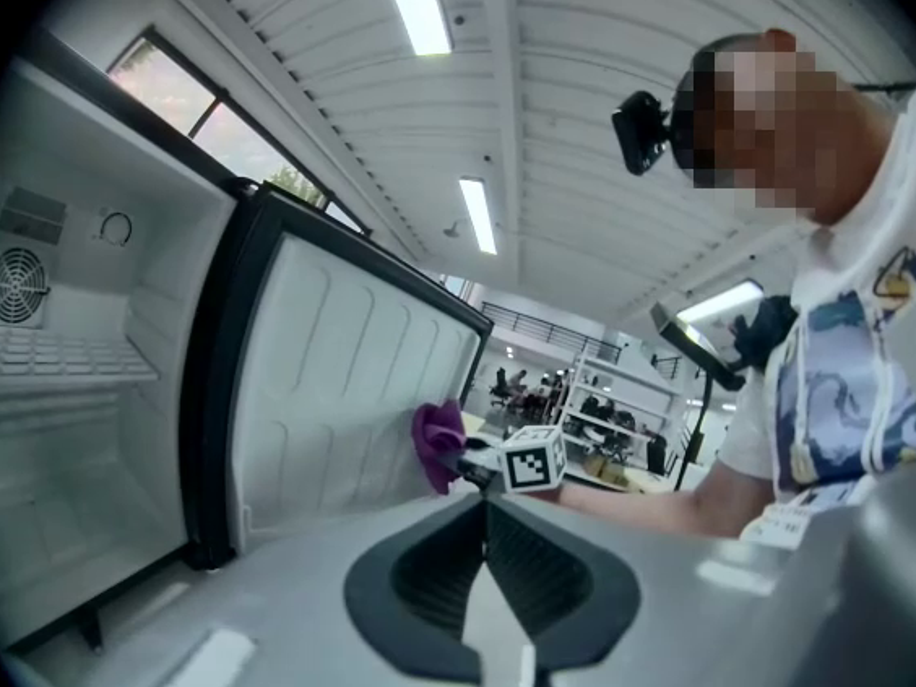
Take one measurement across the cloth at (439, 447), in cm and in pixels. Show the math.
Real size ≈ 7.7 cm
Opposite edges: (416, 453), (467, 441)
Size in pixels = √((467 − 416)² + (453 − 441)²) = 52 px
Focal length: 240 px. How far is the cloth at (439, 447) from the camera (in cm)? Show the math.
Distance = focal length × real size / size in pixels = 240 × 7.7 / 52 = 35.5 cm
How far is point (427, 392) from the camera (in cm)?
38.8
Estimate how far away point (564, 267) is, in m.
2.934
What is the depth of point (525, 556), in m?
0.078
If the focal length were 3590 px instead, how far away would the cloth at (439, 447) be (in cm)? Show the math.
Distance = focal length × real size / size in pixels = 3590 × 7.7 / 52 = 531.6 cm
